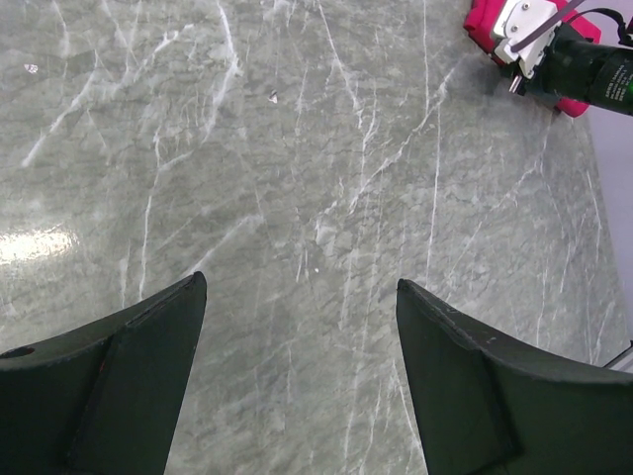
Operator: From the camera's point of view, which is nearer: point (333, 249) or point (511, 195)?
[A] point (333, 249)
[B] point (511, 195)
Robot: [A] point (333, 249)
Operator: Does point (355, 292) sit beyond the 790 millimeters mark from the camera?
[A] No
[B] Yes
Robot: [A] No
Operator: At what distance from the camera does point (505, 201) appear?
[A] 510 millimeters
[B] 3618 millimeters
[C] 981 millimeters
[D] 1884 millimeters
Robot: [A] 510 millimeters
